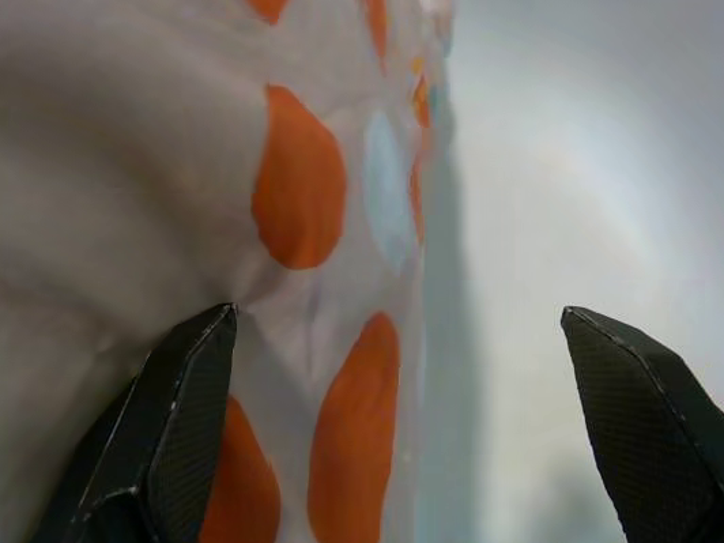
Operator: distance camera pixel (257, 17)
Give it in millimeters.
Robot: 103 millimeters
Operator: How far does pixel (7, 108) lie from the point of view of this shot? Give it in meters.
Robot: 0.068 meters
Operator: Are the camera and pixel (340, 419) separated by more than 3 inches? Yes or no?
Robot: Yes
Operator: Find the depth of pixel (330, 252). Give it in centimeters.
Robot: 12.8 centimeters
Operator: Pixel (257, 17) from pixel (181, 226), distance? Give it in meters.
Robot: 0.043 meters
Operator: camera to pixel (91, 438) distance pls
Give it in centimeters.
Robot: 7.4 centimeters
